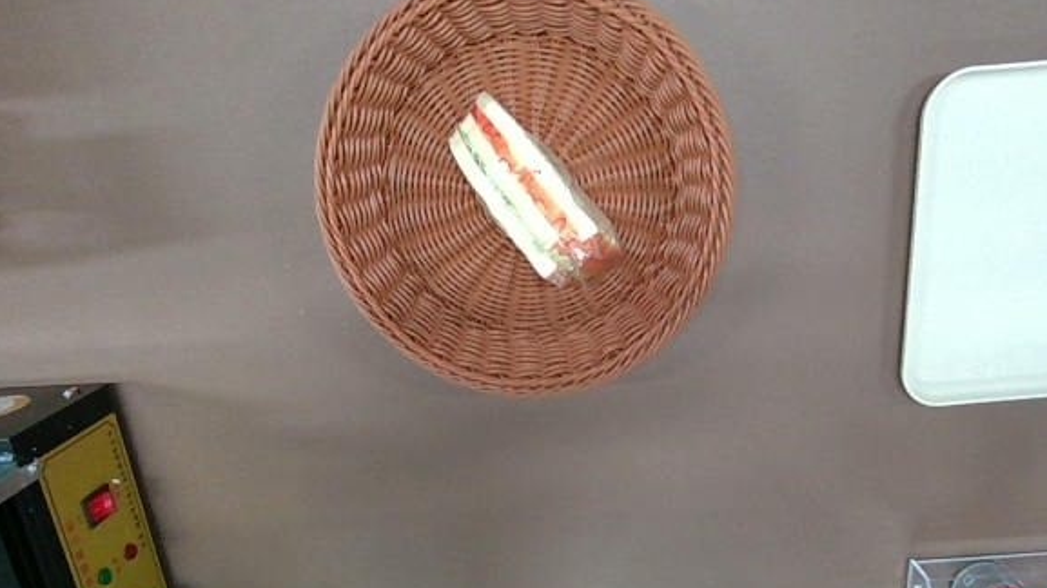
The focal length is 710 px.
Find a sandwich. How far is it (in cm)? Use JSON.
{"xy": [528, 189], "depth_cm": 44.8}
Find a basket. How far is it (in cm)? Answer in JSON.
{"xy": [430, 287], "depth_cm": 55.5}
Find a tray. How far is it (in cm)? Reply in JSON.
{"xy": [1038, 233], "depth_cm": 55.5}
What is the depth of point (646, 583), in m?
0.666
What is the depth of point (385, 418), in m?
0.605
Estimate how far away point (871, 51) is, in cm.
51.0
